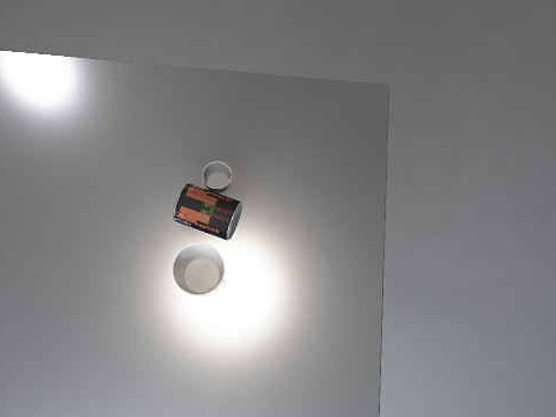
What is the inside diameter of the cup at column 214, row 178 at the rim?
2 inches
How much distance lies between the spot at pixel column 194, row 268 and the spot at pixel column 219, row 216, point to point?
4 inches
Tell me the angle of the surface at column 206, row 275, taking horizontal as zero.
0°
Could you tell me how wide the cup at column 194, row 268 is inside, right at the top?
3 inches
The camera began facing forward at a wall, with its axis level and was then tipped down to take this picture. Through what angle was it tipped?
73°
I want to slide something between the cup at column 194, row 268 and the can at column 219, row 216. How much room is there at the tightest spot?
1 inch
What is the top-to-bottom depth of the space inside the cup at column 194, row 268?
2 inches
